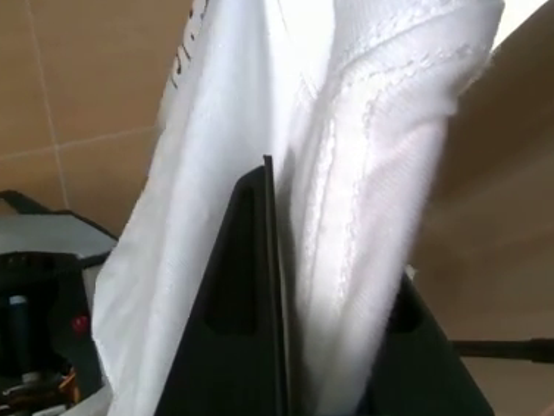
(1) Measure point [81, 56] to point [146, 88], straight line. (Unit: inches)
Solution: 7.6 inches
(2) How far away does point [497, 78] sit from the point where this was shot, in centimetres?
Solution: 84.6 centimetres
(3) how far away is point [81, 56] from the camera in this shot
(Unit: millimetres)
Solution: 1234 millimetres
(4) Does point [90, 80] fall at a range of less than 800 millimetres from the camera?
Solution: no
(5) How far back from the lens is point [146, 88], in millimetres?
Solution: 1252 millimetres
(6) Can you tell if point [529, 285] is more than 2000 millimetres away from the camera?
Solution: no
